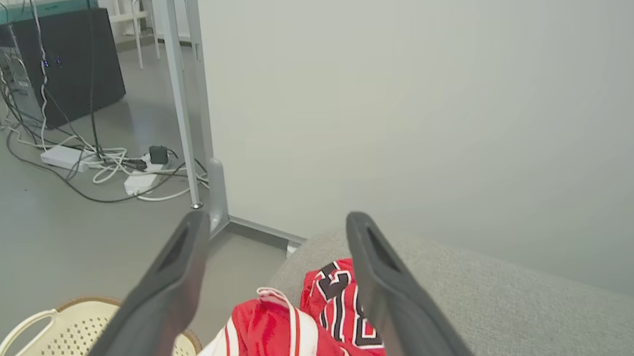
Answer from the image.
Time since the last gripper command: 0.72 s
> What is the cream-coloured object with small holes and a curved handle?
A plastic basket
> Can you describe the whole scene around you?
Your two dark gripper fingers point toward red fabric with white and black markings, lying on a grey textured surface beside a plain white panel. To the left, a cream basket with holes sits near the bottom of the view. Farther back on the grey floor are tangled cables, power strips and a large black box-shaped object.
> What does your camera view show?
It shows two dark gripper fingers above red, white and black fabric on a grey surface, with a white panel behind and a basket and cables on the floor.
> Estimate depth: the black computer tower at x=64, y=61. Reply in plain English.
That's 1548 millimetres.
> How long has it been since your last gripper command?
0.72 s
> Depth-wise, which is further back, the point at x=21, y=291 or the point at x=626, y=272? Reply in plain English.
The farther one is the point at x=21, y=291.
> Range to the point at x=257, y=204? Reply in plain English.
Around 935 millimetres.
